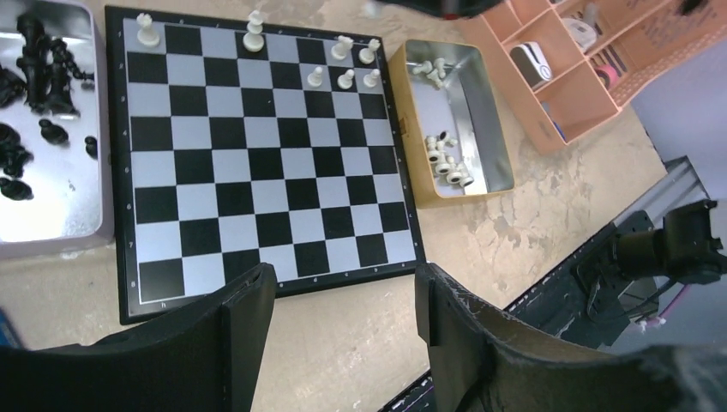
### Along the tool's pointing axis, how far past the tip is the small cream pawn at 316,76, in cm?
28.0 centimeters

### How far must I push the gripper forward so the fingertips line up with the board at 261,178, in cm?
17.5 centimeters

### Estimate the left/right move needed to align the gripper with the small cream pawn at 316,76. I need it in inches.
1.8 inches left

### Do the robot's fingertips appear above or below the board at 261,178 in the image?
below

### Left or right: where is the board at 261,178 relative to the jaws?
left

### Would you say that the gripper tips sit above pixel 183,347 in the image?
yes

